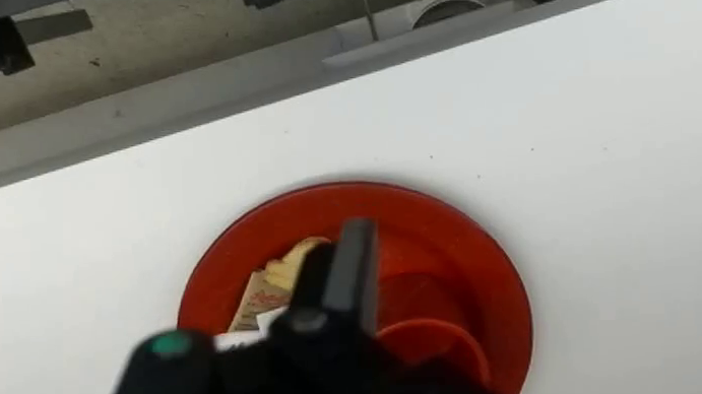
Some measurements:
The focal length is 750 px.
Let me know whether the cup @ (419,297) is farther from the camera than 80 centimeters. Answer: no
At what distance from the camera does the spot at pixel (472,193) appear? Roughly is fine. Answer: roughly 53 centimeters
What distance is the spot at pixel (558,228) from the camera at? Roughly is fine. Answer: roughly 54 centimeters
Give me the range from the camera to the spot at pixel (554,116). Roughly is fine. Answer: roughly 51 centimeters
depth of the spot at pixel (365,320)
Roughly is fine. Answer: roughly 13 centimeters
What's the distance to the spot at pixel (648,163) from the camera position? Roughly is fine. Answer: roughly 51 centimeters
